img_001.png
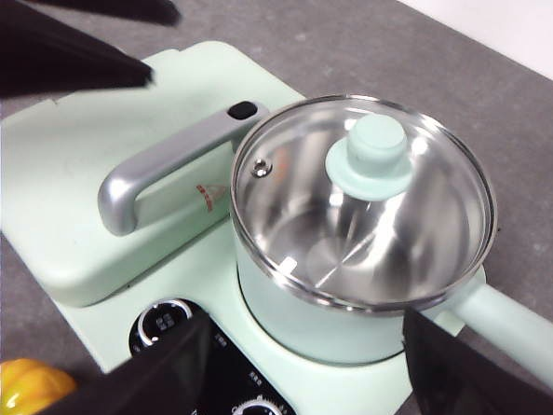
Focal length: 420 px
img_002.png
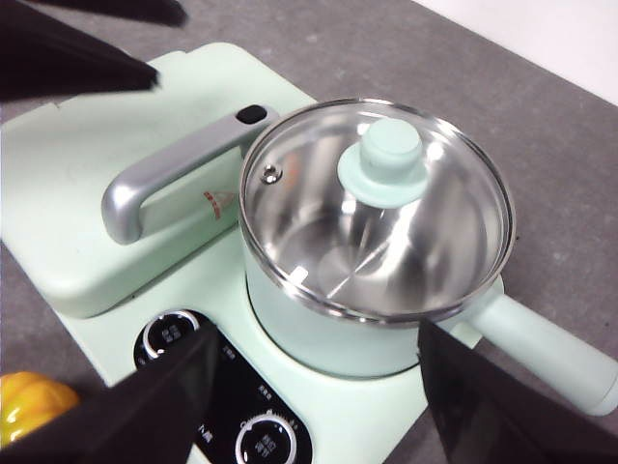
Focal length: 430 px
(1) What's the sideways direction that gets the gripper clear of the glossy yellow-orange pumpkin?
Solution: right
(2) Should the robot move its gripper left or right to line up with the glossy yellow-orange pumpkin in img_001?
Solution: left
